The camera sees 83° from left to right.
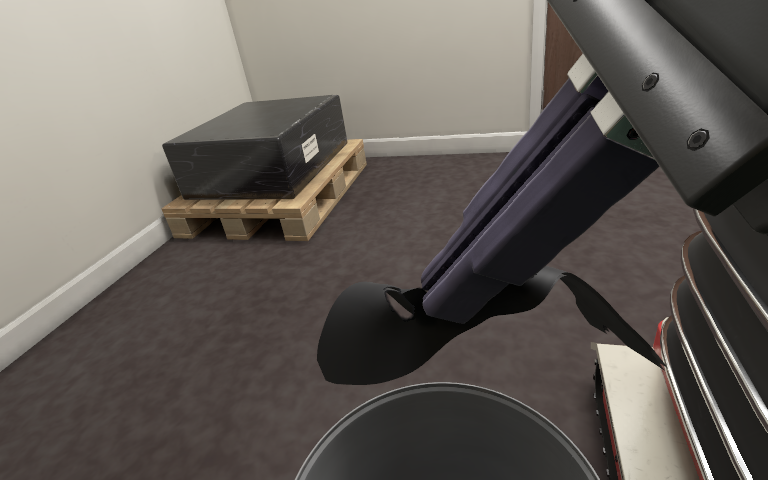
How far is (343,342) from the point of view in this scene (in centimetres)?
23.2

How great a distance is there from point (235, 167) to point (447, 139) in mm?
1116

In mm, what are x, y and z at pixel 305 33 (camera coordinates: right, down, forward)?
(-398, -1046, 2211)

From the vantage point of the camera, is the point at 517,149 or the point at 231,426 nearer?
the point at 517,149

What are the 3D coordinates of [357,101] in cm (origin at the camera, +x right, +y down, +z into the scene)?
(-14.1, -73.8, 232.5)

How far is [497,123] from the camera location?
2.199 meters

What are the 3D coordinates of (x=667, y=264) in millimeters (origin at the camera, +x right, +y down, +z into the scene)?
(839, 72, 1292)

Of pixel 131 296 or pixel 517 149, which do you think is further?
pixel 131 296

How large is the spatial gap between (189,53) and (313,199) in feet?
3.135

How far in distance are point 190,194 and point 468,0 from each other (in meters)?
1.485

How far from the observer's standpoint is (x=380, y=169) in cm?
227.2

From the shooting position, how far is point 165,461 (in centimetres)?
94.0

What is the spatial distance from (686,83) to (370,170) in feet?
7.248

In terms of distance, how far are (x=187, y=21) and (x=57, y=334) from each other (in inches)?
56.27

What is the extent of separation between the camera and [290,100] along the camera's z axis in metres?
2.136

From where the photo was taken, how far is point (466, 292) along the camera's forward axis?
0.201 meters

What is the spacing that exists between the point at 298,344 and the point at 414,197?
93.8 centimetres

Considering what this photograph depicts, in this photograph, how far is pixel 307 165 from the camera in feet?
5.926

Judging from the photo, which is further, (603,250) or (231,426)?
(603,250)

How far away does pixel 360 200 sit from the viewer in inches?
77.59

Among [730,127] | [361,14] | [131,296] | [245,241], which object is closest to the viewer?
[730,127]

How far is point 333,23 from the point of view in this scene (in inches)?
84.71

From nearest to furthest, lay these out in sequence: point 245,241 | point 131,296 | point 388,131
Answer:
point 131,296, point 245,241, point 388,131
